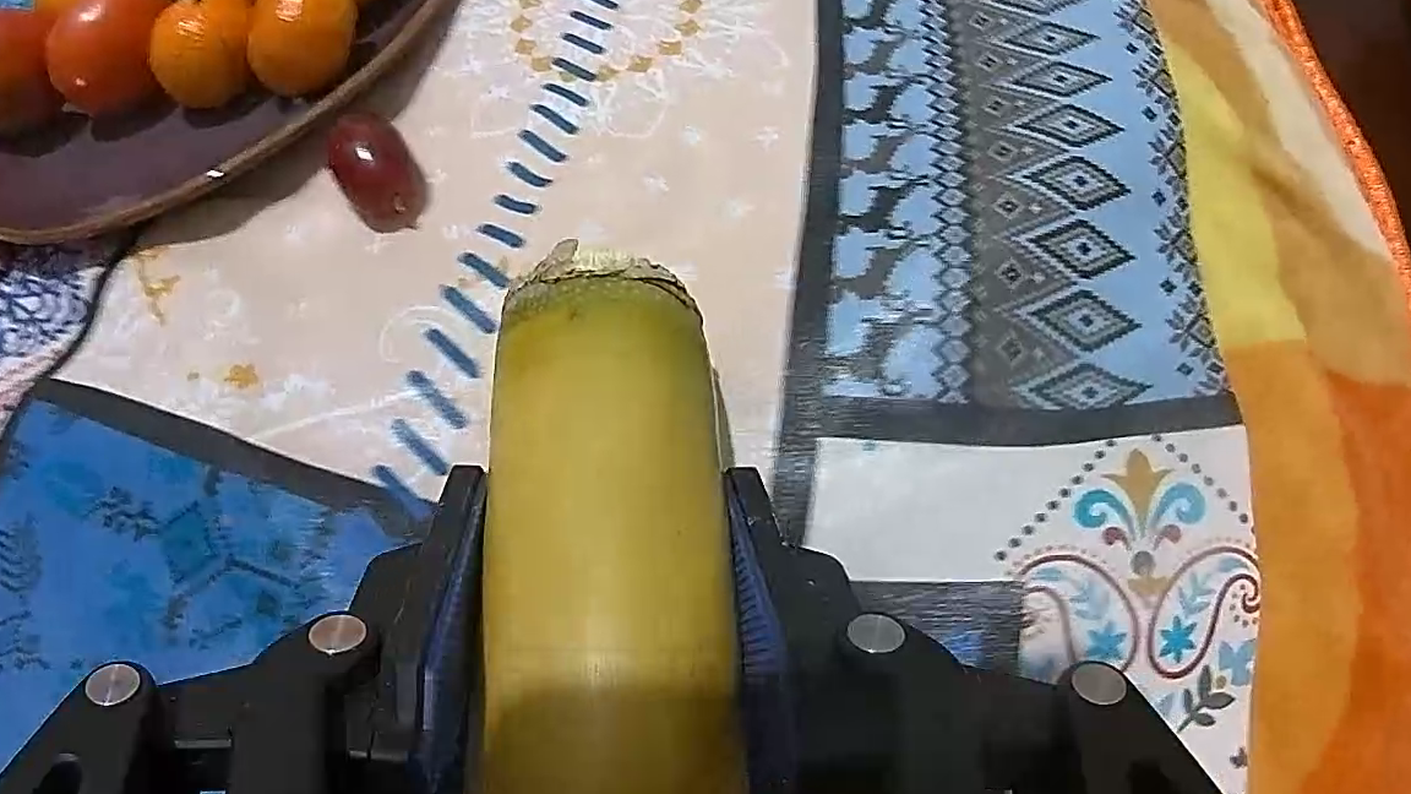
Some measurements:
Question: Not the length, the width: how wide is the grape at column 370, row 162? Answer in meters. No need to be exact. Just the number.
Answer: 0.02

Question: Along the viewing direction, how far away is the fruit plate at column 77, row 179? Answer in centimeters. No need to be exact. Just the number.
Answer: 20

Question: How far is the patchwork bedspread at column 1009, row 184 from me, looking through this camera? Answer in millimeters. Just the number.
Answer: 140

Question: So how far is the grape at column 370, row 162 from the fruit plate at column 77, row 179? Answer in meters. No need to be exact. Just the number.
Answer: 0.12

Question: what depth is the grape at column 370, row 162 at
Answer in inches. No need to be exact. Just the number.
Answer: 6

